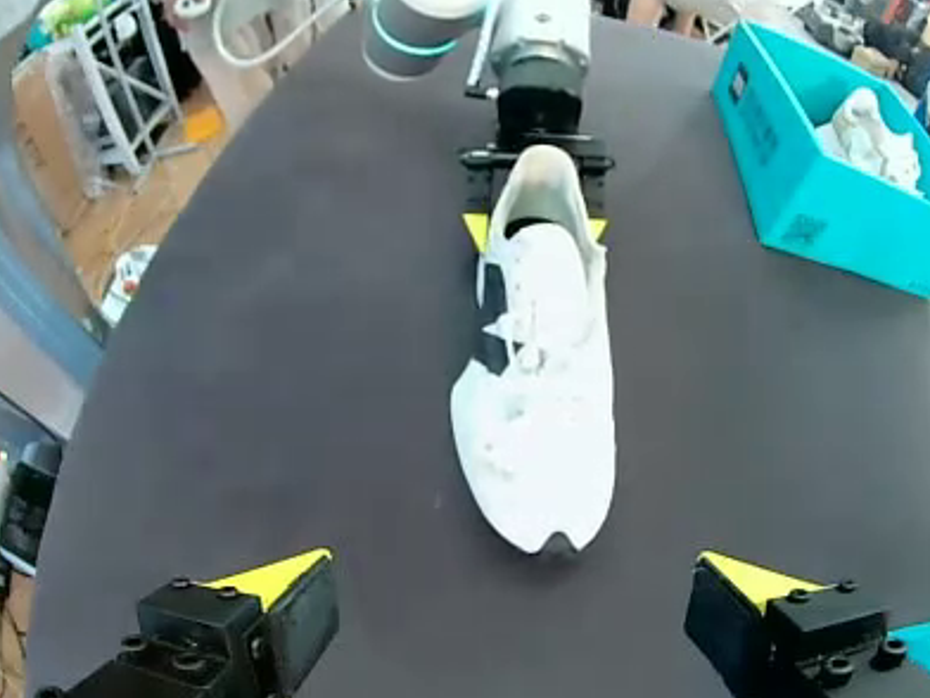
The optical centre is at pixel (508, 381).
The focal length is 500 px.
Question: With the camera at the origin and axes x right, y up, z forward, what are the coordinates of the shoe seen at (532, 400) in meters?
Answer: (0.010, -0.012, 0.303)

